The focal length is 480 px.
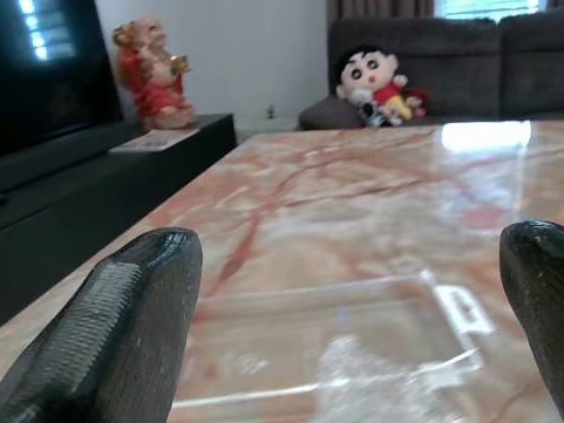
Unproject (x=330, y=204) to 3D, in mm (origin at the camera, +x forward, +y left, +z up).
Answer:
(537, -55, 9)

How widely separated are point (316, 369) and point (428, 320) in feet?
0.278

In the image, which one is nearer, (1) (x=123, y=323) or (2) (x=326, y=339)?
(1) (x=123, y=323)

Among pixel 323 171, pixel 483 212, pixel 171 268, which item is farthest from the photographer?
pixel 323 171

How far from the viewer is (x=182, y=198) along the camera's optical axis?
2.025 feet

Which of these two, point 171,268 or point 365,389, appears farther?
point 365,389

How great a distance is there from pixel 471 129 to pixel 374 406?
0.653m

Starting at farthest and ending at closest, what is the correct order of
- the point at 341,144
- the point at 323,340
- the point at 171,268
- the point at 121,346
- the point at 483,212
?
the point at 341,144, the point at 483,212, the point at 323,340, the point at 171,268, the point at 121,346

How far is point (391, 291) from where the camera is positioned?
0.350 m

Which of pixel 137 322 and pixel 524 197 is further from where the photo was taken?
pixel 524 197

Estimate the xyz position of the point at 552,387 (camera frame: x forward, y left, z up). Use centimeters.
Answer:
(8.1, -4.8, -3.1)

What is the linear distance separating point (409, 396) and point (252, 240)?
0.811 feet

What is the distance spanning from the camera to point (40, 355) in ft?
0.202

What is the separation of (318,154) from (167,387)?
68.4cm

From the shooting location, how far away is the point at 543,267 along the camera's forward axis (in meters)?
0.080

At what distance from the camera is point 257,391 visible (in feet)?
0.896

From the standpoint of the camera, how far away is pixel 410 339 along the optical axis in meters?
0.296

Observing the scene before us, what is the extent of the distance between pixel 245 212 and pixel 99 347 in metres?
0.483

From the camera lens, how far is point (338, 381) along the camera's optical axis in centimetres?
27.1

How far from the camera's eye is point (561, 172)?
21.53 inches

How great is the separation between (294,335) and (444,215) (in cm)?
23.3

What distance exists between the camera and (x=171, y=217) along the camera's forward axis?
0.556 metres

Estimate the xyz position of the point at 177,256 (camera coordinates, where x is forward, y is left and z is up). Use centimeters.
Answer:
(8.9, 1.9, -0.8)
